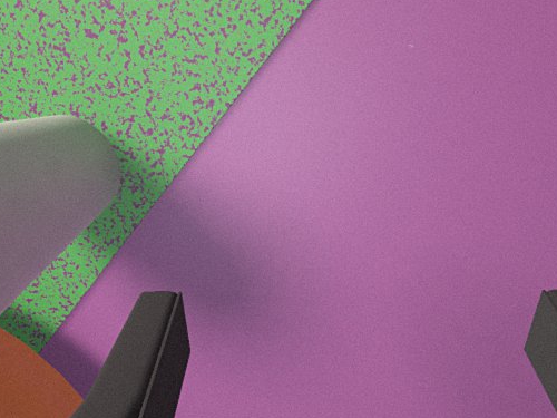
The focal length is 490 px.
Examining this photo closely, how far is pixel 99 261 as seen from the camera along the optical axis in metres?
0.25

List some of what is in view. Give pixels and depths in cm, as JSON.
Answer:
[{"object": "cup", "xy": [17, 210], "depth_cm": 15.4}]

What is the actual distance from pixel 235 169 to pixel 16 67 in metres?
0.11

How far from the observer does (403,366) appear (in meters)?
0.24

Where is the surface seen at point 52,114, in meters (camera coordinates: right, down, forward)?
(-0.101, -0.043, 0.223)

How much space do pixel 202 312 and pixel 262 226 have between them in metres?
0.06

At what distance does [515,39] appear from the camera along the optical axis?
0.585ft

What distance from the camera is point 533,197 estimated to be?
199 millimetres

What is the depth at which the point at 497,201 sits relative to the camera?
0.20m

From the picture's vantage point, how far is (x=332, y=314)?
23.7cm

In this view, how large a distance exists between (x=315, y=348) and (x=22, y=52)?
19.1cm

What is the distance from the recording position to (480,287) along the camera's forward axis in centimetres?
21.8

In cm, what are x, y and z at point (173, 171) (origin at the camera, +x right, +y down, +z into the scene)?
(-4.7, -1.7, 22.2)

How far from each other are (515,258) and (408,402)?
94mm

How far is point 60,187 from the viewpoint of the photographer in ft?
0.58
